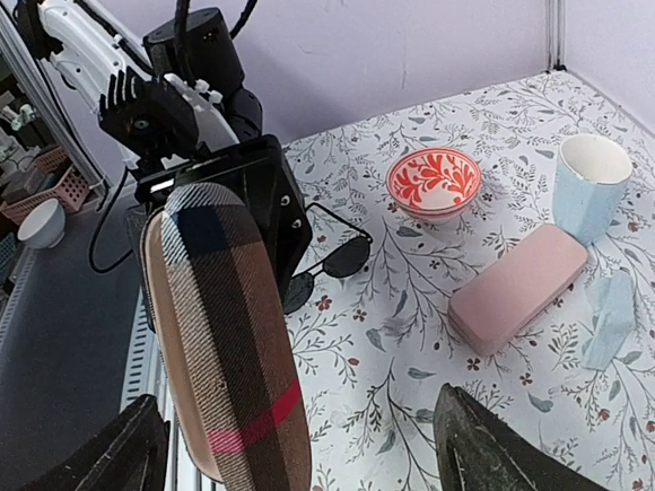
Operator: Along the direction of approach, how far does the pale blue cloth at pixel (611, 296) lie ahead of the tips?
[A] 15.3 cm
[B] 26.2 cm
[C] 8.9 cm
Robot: A
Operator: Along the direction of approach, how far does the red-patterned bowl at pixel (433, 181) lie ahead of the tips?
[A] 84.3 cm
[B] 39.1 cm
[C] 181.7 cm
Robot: B
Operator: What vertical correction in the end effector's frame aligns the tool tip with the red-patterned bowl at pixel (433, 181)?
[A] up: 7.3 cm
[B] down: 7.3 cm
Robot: B
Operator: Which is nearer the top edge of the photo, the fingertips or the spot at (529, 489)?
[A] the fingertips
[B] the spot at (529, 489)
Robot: A
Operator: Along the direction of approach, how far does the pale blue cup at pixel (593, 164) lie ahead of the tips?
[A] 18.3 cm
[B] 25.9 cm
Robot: B
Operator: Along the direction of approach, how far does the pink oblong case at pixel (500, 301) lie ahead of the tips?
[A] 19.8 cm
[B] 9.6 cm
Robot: A
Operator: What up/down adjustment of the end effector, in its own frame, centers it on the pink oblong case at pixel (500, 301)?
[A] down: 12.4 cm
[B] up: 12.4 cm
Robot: A
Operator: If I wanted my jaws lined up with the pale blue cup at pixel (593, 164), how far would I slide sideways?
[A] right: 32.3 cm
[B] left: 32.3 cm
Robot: A
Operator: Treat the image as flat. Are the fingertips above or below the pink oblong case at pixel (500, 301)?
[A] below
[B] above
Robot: A
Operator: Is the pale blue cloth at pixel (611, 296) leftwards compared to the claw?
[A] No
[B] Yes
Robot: A
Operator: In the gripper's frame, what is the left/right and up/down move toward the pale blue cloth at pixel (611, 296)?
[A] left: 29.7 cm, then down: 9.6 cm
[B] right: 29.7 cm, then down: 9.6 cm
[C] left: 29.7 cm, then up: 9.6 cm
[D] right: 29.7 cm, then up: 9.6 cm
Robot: B
